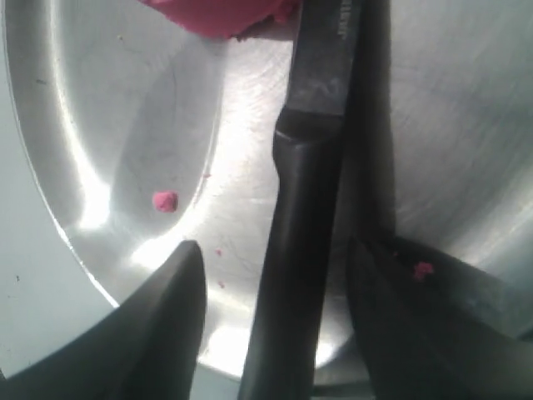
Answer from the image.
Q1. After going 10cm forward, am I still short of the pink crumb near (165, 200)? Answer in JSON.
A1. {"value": false}

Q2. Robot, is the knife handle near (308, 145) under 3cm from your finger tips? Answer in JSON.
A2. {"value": false}

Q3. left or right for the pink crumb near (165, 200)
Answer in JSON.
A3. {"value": "left"}

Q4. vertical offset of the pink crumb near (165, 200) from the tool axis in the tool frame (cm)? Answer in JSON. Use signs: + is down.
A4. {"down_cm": -0.9}

